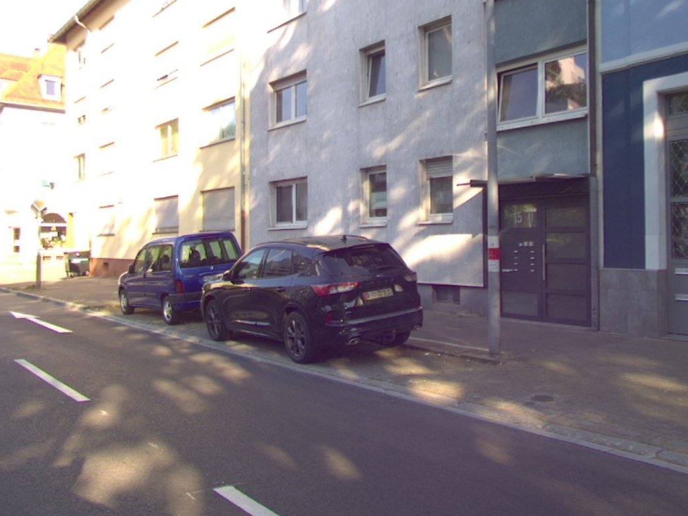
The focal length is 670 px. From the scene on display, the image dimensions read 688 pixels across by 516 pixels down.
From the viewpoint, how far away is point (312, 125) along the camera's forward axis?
56.2 ft

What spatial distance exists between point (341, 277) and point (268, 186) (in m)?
10.8

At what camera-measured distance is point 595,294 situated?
35.5 ft

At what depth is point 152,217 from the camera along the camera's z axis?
26.1 metres

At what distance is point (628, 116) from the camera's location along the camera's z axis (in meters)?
10.4

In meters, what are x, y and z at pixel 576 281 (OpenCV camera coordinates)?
(3.97, 0.39, 11.55)

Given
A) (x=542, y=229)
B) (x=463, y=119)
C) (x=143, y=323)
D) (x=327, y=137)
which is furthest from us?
(x=327, y=137)

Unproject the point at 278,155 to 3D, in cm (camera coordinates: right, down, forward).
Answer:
(-181, -277, 1847)

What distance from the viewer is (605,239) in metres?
10.8

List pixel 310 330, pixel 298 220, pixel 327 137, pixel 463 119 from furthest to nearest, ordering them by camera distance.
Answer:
pixel 298 220 → pixel 327 137 → pixel 463 119 → pixel 310 330

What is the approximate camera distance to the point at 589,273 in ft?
36.8

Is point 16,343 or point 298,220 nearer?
point 16,343

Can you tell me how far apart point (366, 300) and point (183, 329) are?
5458 mm

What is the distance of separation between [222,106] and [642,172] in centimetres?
1458

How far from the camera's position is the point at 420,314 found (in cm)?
905

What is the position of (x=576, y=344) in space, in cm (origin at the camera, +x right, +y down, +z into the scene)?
(333, 119, 970)

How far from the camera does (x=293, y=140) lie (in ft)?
58.7

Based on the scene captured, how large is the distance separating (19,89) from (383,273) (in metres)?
49.0

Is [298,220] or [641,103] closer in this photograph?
[641,103]

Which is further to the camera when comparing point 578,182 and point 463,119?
point 463,119

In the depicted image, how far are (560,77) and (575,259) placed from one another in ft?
15.6

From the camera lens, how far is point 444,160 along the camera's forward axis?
13748 mm

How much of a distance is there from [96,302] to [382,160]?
9260mm
